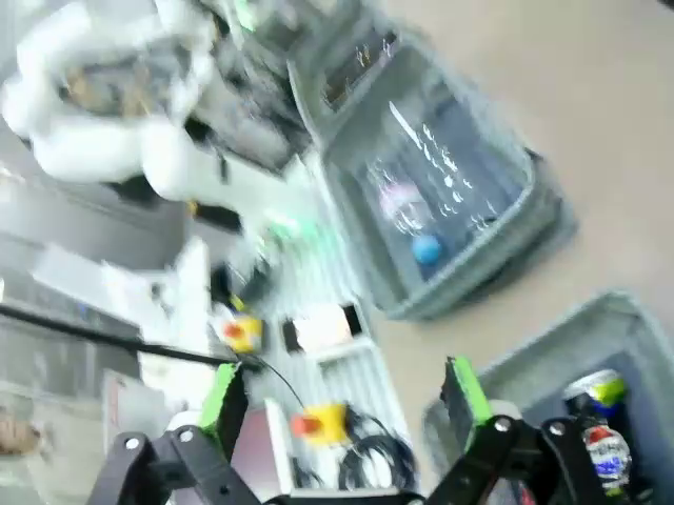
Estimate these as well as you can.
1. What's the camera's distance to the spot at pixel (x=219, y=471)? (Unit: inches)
3.2in.
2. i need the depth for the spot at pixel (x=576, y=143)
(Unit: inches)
13.7in.
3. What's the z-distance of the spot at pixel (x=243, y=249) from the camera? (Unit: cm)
111.9cm.
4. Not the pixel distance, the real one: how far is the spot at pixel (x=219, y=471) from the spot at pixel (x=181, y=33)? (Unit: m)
0.832m.
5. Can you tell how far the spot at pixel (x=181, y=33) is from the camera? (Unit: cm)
65.1cm.
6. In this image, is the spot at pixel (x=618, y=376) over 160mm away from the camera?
Yes.
